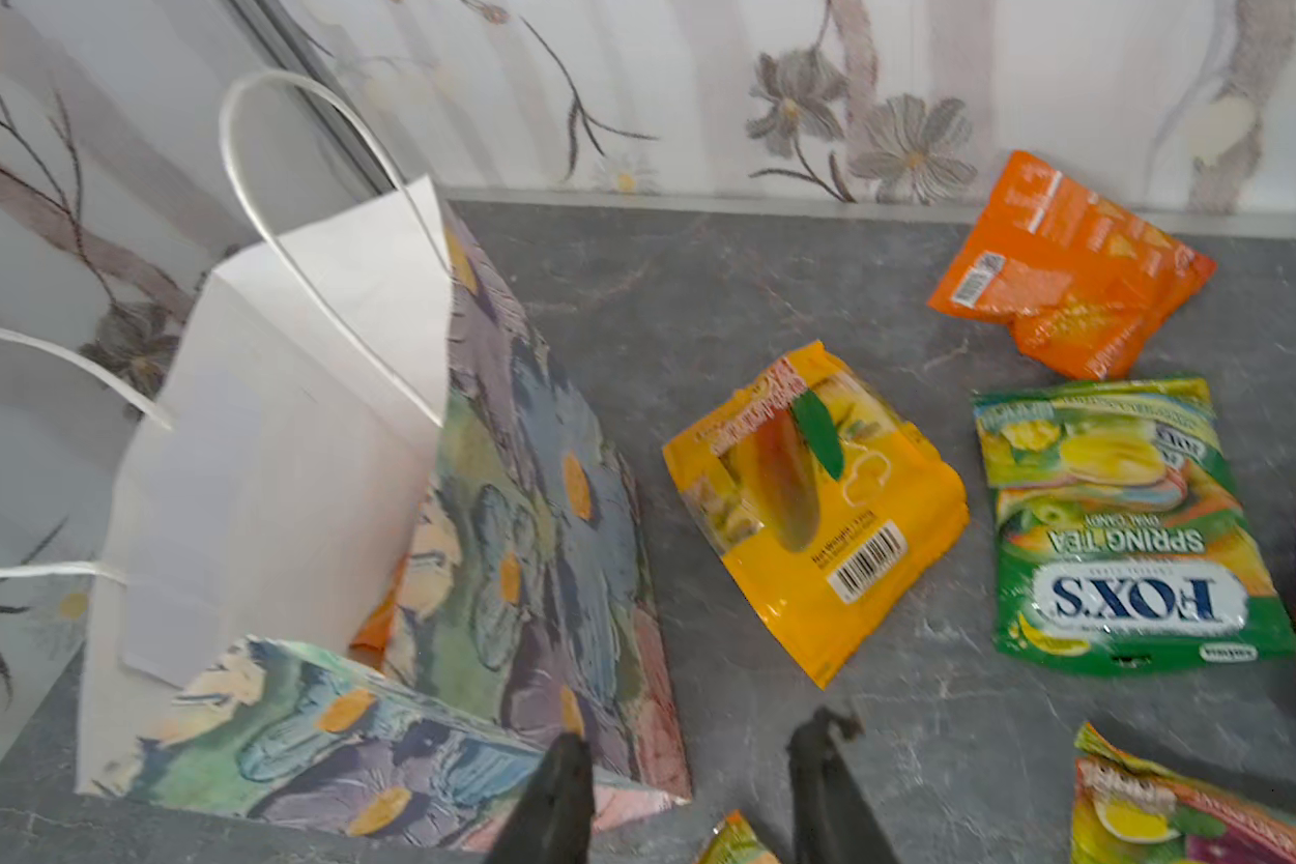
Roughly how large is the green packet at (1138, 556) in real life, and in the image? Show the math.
Real span ≈ 15.5 cm
Edge pixels: (1120, 381), (1150, 670)
Apparent span = √((1150 − 1120)² + (670 − 381)²) = 291 px
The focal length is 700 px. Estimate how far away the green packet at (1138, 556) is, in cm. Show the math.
Distance from the camera = focal length × real span / apparent span = 700 × 15.5 / 291 = 37.3 cm
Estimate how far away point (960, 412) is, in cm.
47.9
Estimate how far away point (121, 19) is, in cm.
58.0
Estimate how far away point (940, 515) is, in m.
0.395
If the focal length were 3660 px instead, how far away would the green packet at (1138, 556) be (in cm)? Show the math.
Distance from the camera = focal length × real span / apparent span = 3660 × 15.5 / 291 = 194.9 cm
